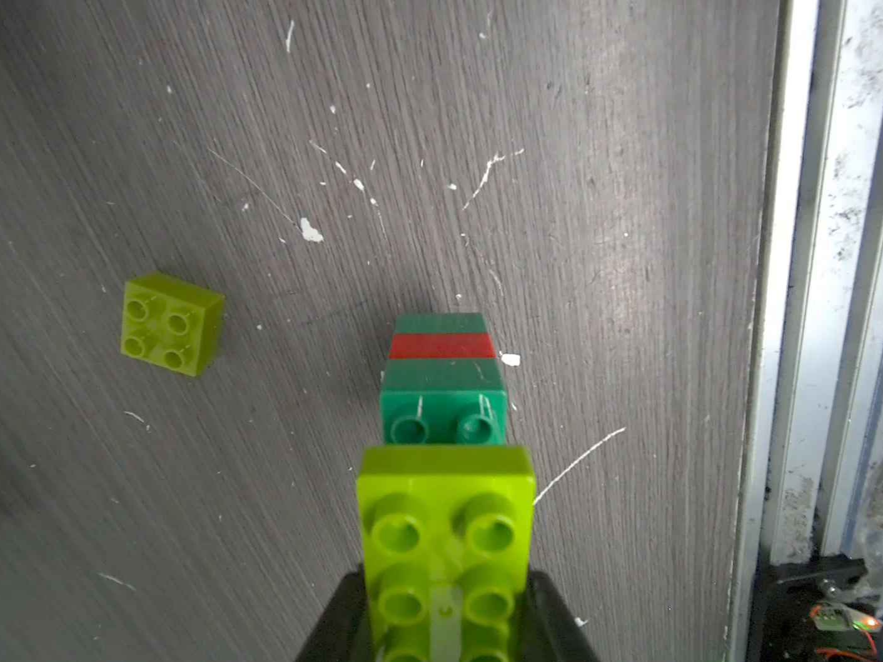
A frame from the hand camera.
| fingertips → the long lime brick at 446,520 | 3 centimetres |
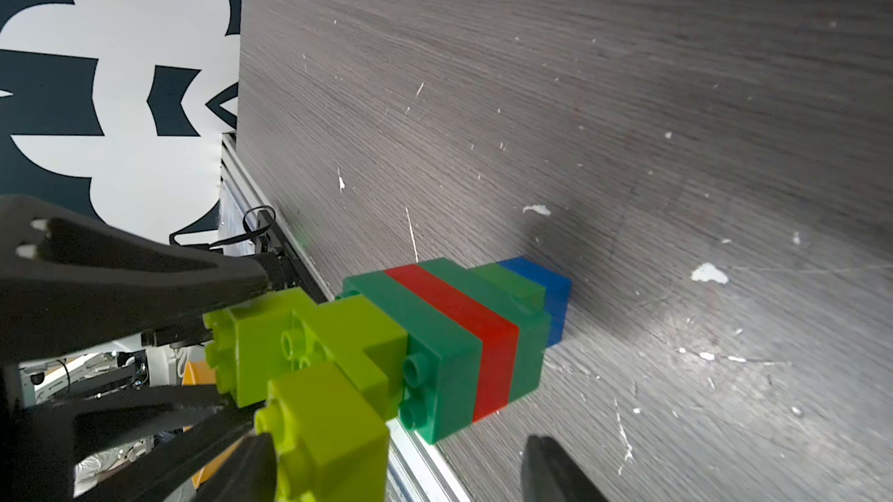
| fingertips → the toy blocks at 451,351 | 5 centimetres |
